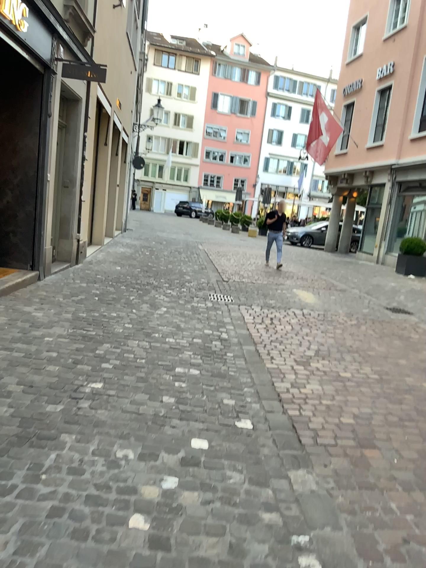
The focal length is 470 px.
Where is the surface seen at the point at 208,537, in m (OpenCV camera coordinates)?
(-0.01, 1.03, 1.89)

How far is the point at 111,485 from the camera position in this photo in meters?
2.10

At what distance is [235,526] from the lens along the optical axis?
197 centimetres

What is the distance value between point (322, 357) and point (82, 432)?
265 centimetres

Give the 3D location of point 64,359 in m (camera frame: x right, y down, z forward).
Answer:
(-1.10, 0.61, 3.53)

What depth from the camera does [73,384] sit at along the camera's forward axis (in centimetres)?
312

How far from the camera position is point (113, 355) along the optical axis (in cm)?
380

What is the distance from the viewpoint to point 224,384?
360 cm

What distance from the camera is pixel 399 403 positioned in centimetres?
335

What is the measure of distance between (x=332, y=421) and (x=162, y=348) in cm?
167

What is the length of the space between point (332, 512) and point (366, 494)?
258 mm

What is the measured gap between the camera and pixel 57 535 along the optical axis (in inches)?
69.1

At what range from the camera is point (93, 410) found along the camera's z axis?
110 inches

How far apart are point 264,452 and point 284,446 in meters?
0.17

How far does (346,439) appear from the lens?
2.88 meters

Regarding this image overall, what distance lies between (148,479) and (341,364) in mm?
2603

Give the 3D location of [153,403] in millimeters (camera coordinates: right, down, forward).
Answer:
(-380, 809, 3035)
